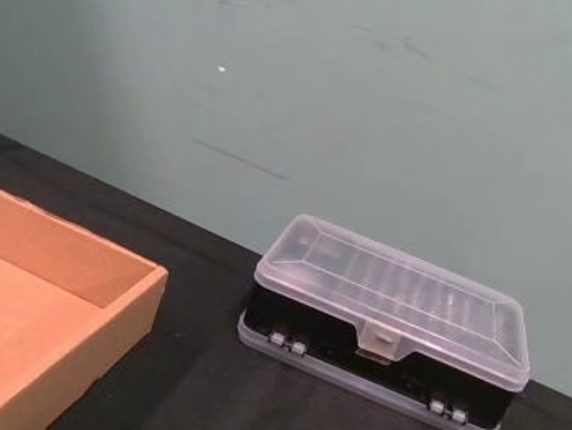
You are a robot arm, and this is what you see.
Find the distance between the spot at pixel (302, 202) and the camera. In metres, please. around 0.728 metres
Find the distance between the spot at pixel (561, 289) and the camera. In metres, please. around 0.655 metres
Find the distance between the spot at pixel (145, 127) and the camera. In metres, please. around 0.766 metres
Find the distance between the spot at pixel (454, 249) and the camera. In metres, please. around 0.683 metres
Find the distance between the spot at pixel (117, 107) and the camera. In metres, please. around 0.770 metres
Find the distance between the spot at pixel (162, 25) and the camera. In metres, please. around 0.716 metres
From where this photo was taken, how far away is the spot at pixel (420, 68) (metres)? around 0.636 metres
How much is the distance from the spot at pixel (454, 249) to the spot at pixel (302, 202) (metres)? around 0.176 metres
